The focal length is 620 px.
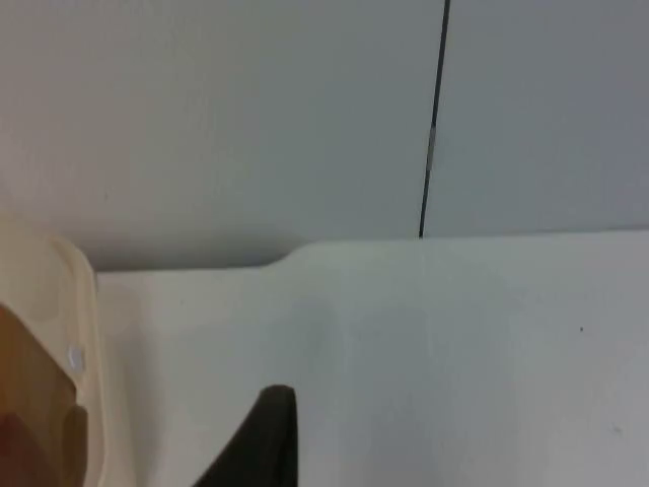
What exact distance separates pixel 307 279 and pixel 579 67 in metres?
0.295

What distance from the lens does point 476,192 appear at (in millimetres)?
565

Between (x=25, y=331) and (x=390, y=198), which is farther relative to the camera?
(x=390, y=198)

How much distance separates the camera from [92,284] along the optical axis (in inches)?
17.01

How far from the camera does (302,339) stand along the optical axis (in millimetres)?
556

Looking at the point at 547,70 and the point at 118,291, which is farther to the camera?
the point at 118,291

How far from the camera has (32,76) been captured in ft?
1.489

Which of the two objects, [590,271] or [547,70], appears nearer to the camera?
[547,70]

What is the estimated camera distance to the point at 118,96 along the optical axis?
47.0cm

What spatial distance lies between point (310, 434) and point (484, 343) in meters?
0.171

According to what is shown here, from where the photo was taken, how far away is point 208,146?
20.20 inches

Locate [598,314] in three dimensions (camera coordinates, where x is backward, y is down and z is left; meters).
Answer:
(-0.557, 0.047, -0.246)

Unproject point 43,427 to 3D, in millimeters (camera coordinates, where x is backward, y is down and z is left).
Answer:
(-344, 92, 155)

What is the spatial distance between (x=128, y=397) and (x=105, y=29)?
29.4 centimetres

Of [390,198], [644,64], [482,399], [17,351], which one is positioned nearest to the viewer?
[17,351]

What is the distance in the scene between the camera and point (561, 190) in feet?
1.850

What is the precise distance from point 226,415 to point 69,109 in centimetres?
27.3

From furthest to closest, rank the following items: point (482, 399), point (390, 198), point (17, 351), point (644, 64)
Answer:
point (390, 198)
point (482, 399)
point (644, 64)
point (17, 351)

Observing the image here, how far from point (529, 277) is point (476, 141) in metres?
0.152

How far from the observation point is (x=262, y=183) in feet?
1.804

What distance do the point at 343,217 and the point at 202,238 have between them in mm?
143

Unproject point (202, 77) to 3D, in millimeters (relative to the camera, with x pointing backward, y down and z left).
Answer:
(-455, -135, 89)

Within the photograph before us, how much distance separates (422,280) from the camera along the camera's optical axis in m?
0.590
